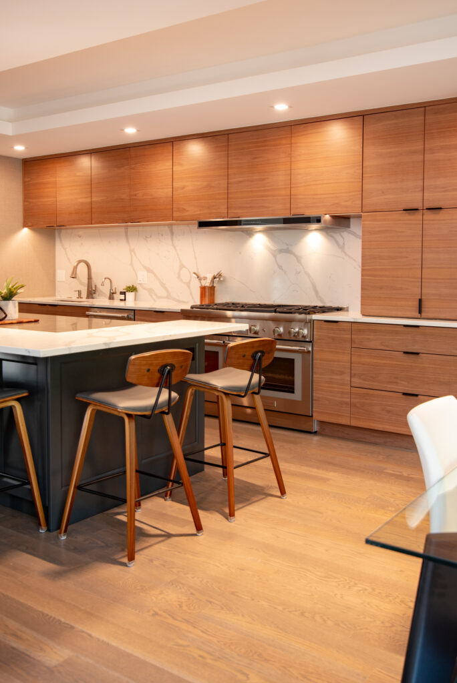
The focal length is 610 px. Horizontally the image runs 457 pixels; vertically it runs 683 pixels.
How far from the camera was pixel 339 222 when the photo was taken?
15.3 feet

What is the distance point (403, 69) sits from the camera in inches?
135

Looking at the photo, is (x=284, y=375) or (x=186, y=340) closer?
(x=186, y=340)

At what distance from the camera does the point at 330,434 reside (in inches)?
179

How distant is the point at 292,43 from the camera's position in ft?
12.4

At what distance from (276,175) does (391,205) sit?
0.96m

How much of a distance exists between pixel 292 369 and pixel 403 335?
86 centimetres

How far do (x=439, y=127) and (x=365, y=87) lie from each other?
0.58m

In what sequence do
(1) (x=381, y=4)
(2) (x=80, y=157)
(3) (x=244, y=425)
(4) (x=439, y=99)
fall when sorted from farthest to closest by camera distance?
(2) (x=80, y=157) > (3) (x=244, y=425) > (4) (x=439, y=99) > (1) (x=381, y=4)

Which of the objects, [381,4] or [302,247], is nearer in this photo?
[381,4]

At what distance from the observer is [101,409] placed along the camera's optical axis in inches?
104

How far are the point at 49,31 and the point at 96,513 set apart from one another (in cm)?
236

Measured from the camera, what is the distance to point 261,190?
4.76 metres

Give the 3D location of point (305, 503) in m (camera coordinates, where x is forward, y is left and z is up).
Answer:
(3.19, -0.40, -0.84)

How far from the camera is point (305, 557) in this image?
8.49 ft

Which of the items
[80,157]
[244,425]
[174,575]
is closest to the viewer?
[174,575]

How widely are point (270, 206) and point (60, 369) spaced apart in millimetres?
2526

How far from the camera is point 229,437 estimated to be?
293 centimetres

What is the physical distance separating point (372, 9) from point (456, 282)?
1710 millimetres

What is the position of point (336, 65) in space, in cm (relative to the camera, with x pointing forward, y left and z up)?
(362, -64, 163)

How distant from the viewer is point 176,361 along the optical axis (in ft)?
8.64

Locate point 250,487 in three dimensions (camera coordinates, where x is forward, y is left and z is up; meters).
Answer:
(3.41, -0.12, -0.81)

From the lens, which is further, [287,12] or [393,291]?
[393,291]
